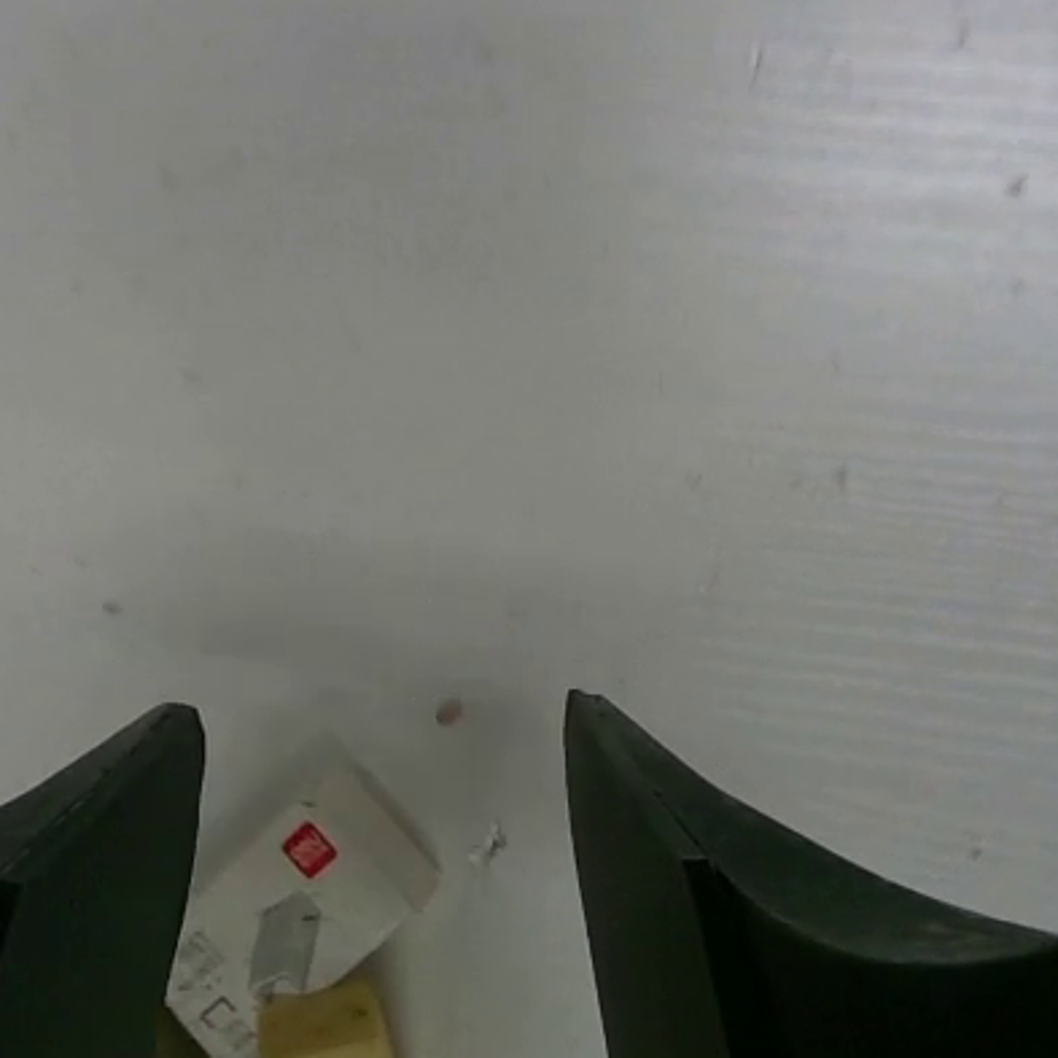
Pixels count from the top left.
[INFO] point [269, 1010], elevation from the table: 0.017 m.
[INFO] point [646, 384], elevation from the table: 0.000 m.
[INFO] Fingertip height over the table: 0.049 m.
